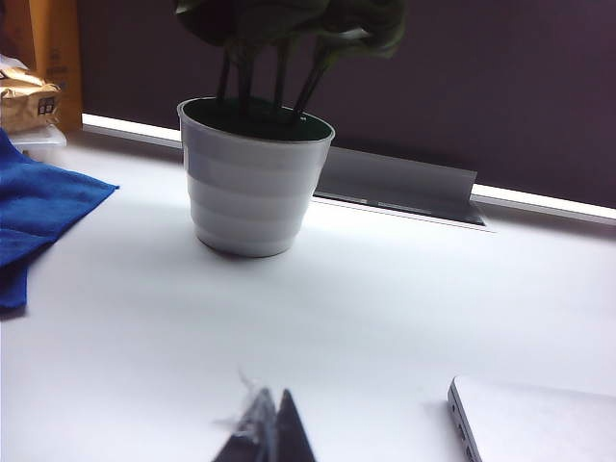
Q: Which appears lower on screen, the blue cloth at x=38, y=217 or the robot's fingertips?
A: the robot's fingertips
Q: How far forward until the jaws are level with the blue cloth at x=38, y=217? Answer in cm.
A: 32.3
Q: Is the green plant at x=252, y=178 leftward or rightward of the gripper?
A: left
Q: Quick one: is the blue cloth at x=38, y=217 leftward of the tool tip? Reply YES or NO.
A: YES
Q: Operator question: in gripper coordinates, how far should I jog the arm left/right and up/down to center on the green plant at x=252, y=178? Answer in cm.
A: left 5.1, then down 6.8
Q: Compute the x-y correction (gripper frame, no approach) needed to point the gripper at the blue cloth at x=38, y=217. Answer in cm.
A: left 27.0, then down 12.0
